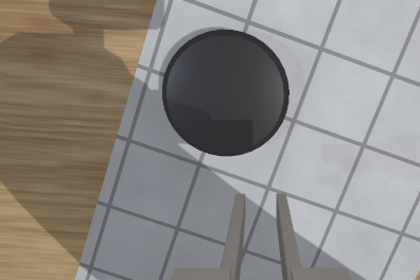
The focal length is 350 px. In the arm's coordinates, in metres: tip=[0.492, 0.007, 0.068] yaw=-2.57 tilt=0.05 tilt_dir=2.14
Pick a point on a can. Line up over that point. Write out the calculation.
Can: at (225, 92)
Where the gripper would land: (260, 143)
Error right in the image ≈ -0.023 m
Error up in the image ≈ 0.042 m
Image right, in the arm's axes = (cos(yaw), sin(yaw)) = (cos(-2.57), sin(-2.57)) = (-0.841, -0.541)
Image up, in the arm's axes = (-sin(yaw), cos(yaw)) = (0.541, -0.841)
Move = error right × image right + error up × image up = -0.023 × (-0.841, -0.541) + 0.042 × (0.541, -0.841) = (0.042, -0.023) m
New position = tip + move = (0.492, 0.007) + (0.042, -0.023) = (0.534, -0.016) m
Distance to move = √(0.042² + (-0.023)²) = 0.048 m
Lined up before moving (within 0.02 m)? 0.048 ≥ 0.02, so no
